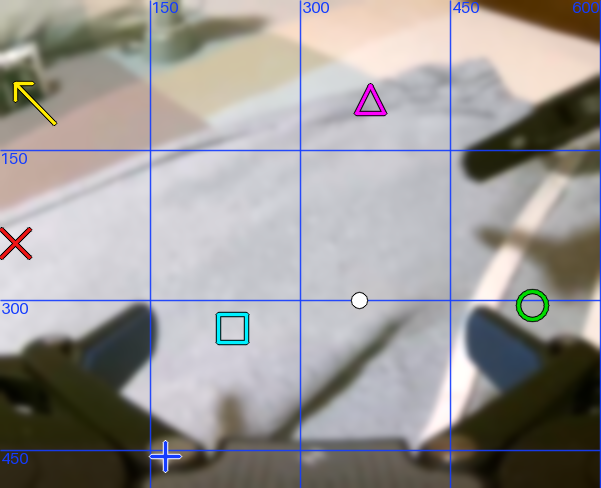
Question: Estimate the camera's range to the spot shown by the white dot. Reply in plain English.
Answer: Looks like 25.2 cm.

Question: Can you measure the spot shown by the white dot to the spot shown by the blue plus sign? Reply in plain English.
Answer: Around 19.5 cm, point to point.

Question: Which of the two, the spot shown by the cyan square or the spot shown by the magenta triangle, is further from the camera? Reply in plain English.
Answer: Looks like the spot shown by the magenta triangle.

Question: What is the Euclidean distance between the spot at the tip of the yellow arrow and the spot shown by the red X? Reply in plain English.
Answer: Somewhere around 24.5 cm.

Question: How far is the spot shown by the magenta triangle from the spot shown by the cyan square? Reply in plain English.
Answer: It's about 26.1 cm.

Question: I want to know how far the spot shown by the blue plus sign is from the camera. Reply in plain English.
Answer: About 6.3 cm.

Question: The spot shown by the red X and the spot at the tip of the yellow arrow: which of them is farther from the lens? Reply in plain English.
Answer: The spot at the tip of the yellow arrow, I'd say.

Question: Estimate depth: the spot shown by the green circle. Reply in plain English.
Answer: 23.1 cm, roughly.

